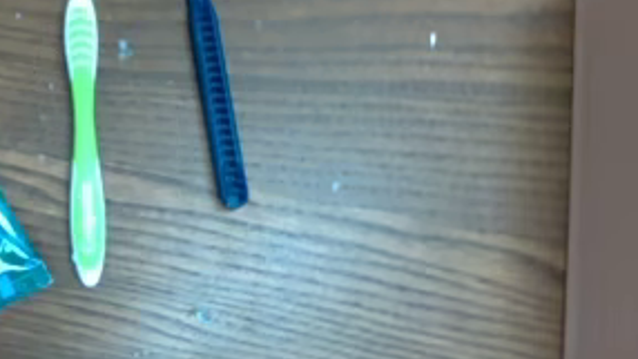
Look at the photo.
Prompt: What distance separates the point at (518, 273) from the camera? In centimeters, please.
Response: I'd say 32.2 cm.

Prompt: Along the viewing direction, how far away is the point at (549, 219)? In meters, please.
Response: That's 0.331 m.

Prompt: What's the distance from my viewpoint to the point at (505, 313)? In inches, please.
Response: Its depth is about 12.4 in.

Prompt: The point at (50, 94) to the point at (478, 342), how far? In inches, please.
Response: Somewhere around 8.0 in.

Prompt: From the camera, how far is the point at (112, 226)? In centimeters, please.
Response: About 27.7 cm from the camera.

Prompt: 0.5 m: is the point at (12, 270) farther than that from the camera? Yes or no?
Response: No

